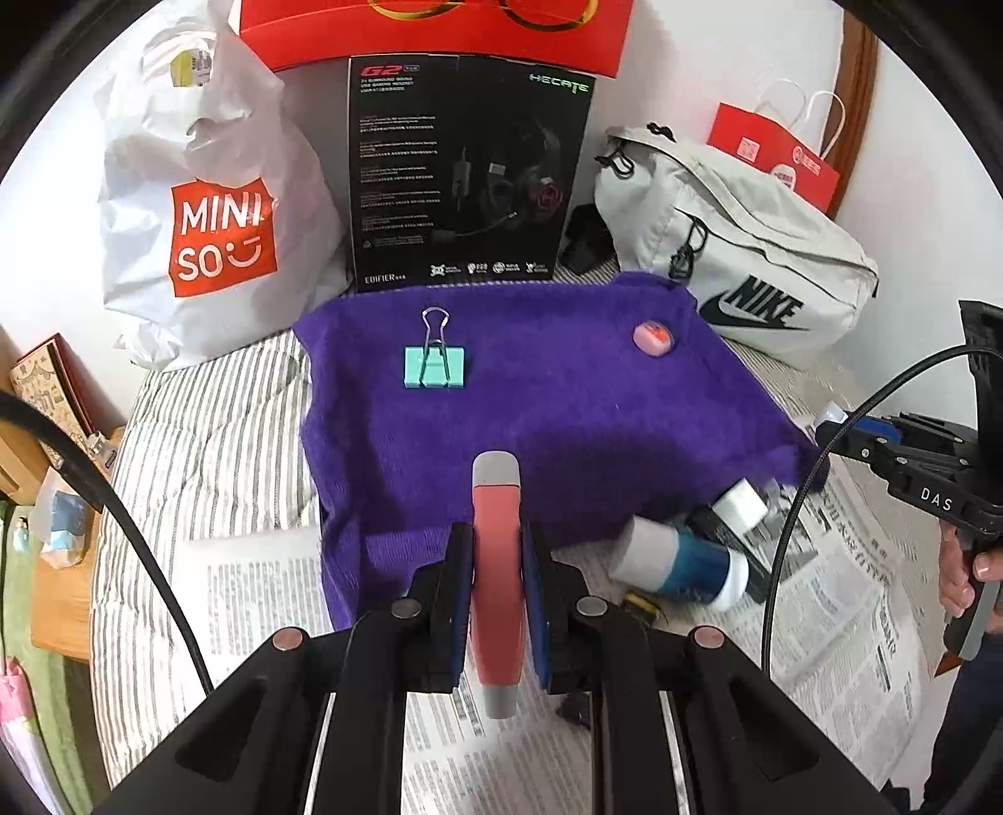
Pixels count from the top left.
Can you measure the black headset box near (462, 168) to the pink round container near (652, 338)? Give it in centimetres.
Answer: 22.5 centimeters
